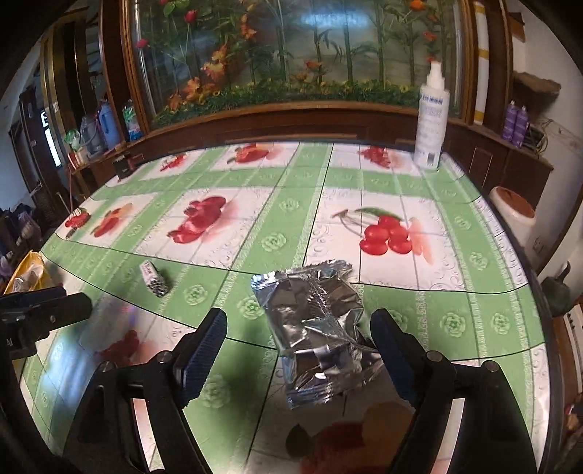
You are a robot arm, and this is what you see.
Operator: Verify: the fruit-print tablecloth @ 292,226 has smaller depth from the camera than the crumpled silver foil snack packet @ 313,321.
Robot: Nope
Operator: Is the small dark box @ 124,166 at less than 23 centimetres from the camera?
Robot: Nope
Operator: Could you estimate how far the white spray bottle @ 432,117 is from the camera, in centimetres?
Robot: Approximately 23.1 centimetres
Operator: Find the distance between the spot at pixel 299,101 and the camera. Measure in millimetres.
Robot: Approximately 885 millimetres
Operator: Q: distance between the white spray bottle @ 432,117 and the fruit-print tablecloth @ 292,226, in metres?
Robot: Approximately 0.255 metres
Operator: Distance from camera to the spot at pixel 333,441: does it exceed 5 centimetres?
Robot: Yep
